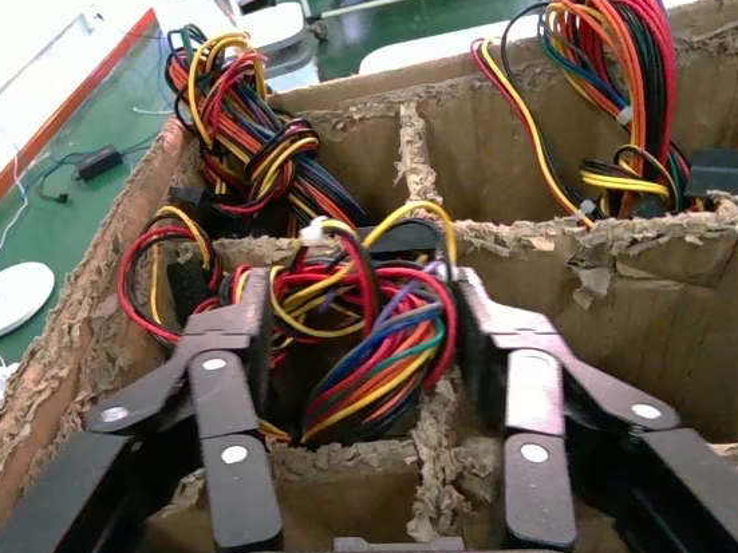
the depth at the cardboard box seen at 64,352? Use m. Leave out the unit. 0.160
For this image, determine the depth of the power supply seen at 369,352. Use m. Leave out the unit. 0.144
At what distance from the camera does the ragged dividers seen at 409,151 appear? Use m. Leave out the unit. 0.220
How far is point 382,478 from where the picture was taken? Use m. Leave out the unit. 0.134
Tell me which of point 462,449 and point 98,276 is more distant from the lens. point 98,276
